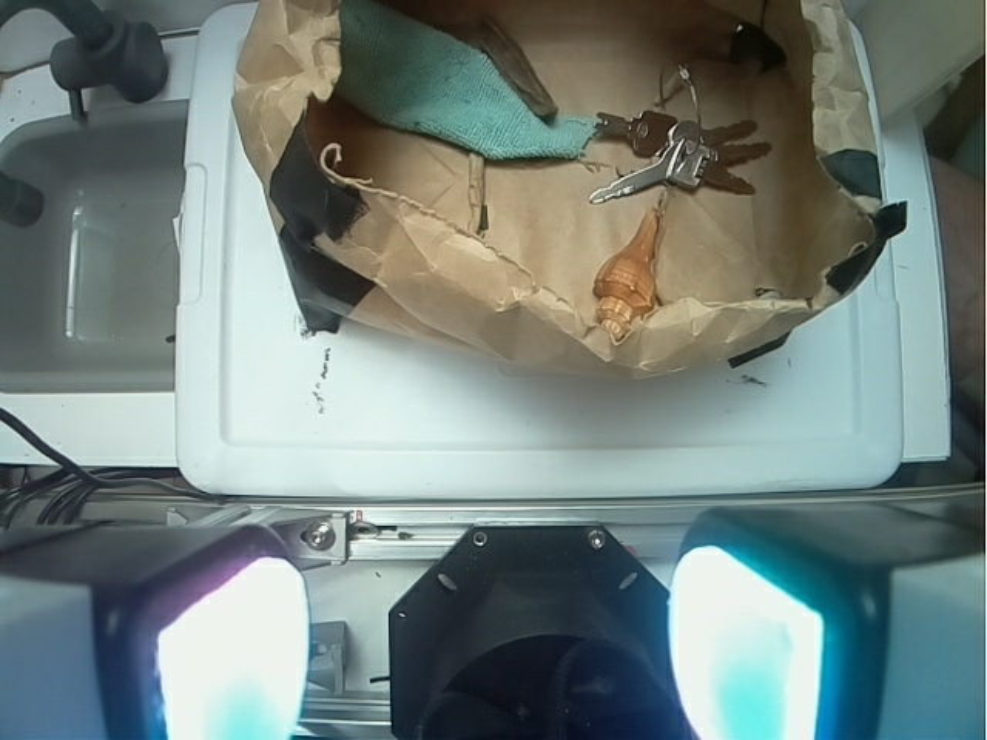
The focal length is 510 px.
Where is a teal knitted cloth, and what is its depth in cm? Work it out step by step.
Position in the image: (412, 77)
Opposite edges: (436, 135), (475, 50)
Apparent size = sqrt((475 - 436)^2 + (135 - 50)^2) = 94 px
Real size: about 5.2 cm
Distance from the camera = focal length * real size / apparent size = 510 * 5.2 / 94 = 28.2 cm
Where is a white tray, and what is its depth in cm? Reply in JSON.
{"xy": [355, 412], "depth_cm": 28.5}
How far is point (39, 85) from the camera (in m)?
0.307
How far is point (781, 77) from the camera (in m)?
0.265
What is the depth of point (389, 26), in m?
0.251
